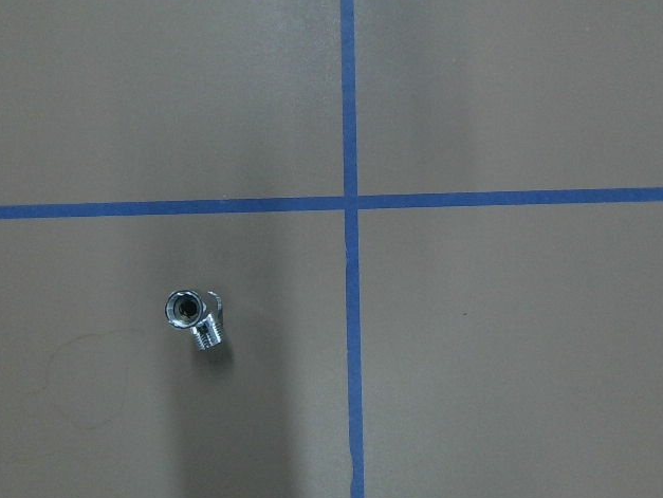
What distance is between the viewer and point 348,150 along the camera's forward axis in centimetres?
36.2

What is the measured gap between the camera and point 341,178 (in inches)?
14.25

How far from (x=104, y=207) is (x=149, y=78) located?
4.04 inches

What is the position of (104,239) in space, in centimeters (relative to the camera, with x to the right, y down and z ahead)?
(-17.0, -0.7, 36.5)

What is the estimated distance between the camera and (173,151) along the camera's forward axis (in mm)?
365

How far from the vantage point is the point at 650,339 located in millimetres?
357

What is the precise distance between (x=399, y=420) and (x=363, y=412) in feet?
0.089

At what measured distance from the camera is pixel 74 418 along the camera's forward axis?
1.196 feet

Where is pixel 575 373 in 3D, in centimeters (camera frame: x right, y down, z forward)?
(17.9, 9.2, 35.7)

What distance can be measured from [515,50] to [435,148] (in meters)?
0.094

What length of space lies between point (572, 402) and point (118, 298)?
344mm

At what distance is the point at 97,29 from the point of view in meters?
0.367

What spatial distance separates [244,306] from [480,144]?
0.695 feet

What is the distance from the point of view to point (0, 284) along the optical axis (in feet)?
1.202

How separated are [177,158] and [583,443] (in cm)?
36.7

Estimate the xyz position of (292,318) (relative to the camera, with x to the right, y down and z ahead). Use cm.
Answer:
(-2.9, 5.2, 36.2)

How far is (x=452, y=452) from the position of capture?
358mm

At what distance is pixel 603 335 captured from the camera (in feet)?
1.172
